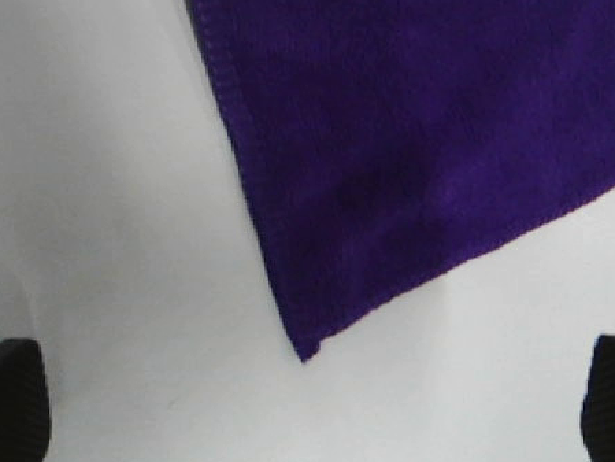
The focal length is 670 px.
Depth reading at point x=506, y=380?
a: 18.9 centimetres
b: 10.9 centimetres
c: 6.3 centimetres
a
What is the distance between the camera and point x=311, y=240?
a: 2.3 centimetres
b: 15.4 centimetres
c: 8.2 centimetres
d: 4.3 centimetres
b
What's the depth of point x=325, y=110 in this frame?
a: 26.7 centimetres
b: 8.6 centimetres
c: 4.9 centimetres
d: 15.2 centimetres
d
is point x=365, y=169 nearer to camera compared to point x=571, y=305
a: No
b: Yes
b
